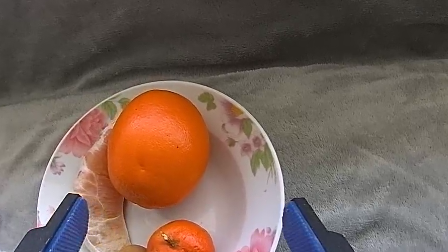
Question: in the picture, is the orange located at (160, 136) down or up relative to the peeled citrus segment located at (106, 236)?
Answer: up

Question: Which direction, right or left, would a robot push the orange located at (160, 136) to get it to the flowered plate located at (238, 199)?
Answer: right

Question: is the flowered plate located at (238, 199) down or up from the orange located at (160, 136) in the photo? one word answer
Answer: down

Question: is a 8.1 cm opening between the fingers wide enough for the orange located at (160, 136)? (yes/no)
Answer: yes

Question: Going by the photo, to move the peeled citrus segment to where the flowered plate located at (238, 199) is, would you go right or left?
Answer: right

